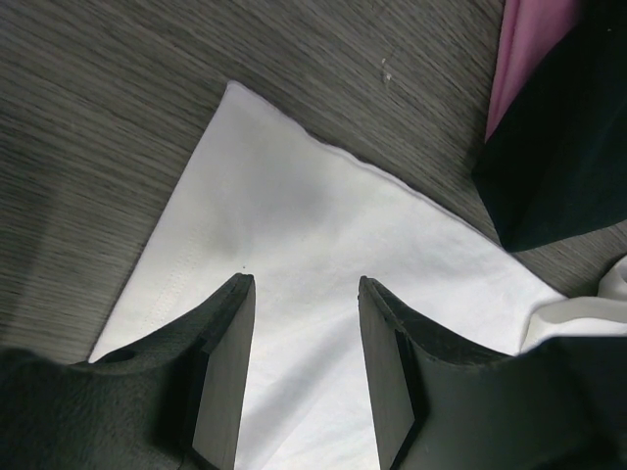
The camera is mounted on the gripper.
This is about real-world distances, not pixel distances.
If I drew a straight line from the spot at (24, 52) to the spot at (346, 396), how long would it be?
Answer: Approximately 22.5 centimetres.
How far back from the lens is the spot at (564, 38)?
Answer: Approximately 13.8 centimetres.
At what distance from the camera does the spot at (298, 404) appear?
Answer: Approximately 22.8 centimetres.
